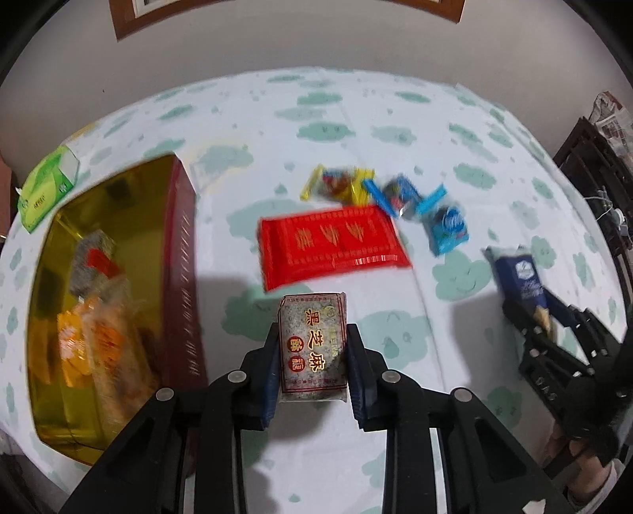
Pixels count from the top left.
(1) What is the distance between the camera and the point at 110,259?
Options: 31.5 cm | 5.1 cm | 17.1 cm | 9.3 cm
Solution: 17.1 cm
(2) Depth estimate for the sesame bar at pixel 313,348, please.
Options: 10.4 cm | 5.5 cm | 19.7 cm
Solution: 10.4 cm
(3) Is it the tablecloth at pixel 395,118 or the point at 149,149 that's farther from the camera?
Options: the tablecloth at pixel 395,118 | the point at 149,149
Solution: the tablecloth at pixel 395,118
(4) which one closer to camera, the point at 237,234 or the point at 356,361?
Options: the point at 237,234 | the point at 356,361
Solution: the point at 356,361
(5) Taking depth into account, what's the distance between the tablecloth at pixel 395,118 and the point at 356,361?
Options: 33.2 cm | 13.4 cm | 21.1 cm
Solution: 33.2 cm
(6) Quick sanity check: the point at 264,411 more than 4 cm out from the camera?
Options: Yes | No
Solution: Yes
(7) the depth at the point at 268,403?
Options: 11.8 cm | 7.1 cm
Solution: 7.1 cm
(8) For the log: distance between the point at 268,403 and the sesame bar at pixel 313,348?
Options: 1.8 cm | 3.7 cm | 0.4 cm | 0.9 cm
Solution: 3.7 cm
